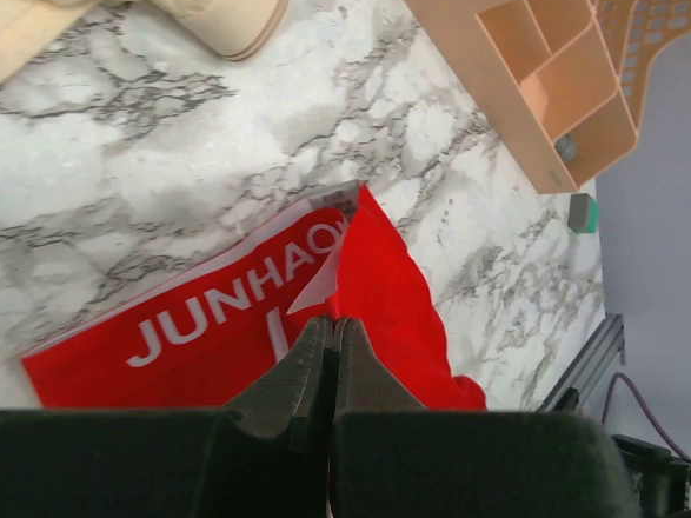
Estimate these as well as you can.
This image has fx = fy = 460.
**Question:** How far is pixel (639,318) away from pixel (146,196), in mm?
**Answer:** 754 millimeters.

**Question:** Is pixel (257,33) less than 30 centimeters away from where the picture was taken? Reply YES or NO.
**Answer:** YES.

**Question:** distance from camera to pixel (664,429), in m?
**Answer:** 0.734 meters.

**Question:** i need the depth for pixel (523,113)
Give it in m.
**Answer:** 0.398 meters.

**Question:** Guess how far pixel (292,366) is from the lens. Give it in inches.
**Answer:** 3.9 inches.

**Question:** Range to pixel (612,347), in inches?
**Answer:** 28.0 inches.

